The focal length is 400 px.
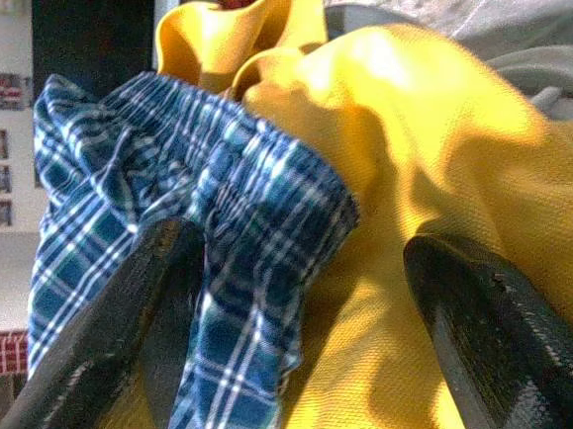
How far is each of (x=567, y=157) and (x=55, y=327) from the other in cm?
16.8

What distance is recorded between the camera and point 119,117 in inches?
6.75

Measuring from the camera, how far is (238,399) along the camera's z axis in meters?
0.100

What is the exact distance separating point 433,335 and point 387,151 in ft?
0.164

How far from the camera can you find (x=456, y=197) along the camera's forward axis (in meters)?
0.095

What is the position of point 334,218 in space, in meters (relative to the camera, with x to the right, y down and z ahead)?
(0.012, 0.001, 0.105)

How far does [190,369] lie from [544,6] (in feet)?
2.726

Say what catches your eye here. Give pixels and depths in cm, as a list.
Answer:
- yellow cloth (430,163): 10.0 cm

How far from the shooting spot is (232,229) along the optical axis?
108 millimetres

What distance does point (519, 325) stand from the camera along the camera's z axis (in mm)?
64

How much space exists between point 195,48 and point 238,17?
0.033 meters

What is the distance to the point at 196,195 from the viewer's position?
0.388 ft

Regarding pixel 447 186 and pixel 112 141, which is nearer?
pixel 447 186

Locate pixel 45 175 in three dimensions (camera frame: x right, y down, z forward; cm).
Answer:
(-10.4, -1.7, 16.9)

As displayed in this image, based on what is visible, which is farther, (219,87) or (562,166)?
(219,87)

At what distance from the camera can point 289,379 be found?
10.1 centimetres

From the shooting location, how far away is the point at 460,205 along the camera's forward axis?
0.094m

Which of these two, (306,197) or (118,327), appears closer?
(118,327)
